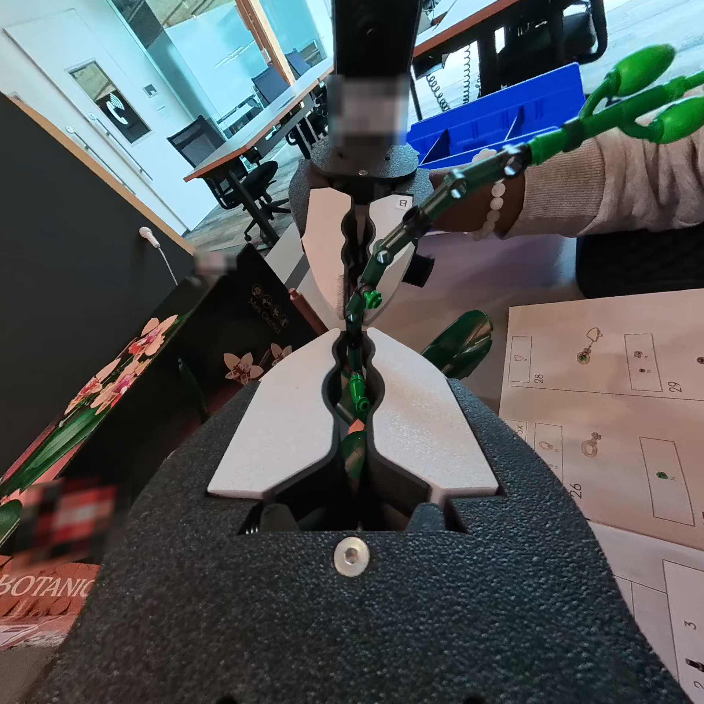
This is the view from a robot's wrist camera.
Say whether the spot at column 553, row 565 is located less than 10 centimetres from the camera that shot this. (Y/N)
Y

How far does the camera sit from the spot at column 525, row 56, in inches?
54.9 inches

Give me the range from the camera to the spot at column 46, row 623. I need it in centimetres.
16.0 centimetres

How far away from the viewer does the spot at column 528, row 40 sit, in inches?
55.0 inches

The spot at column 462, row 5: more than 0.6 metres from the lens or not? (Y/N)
Y

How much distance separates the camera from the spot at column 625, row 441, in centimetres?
21.2 centimetres

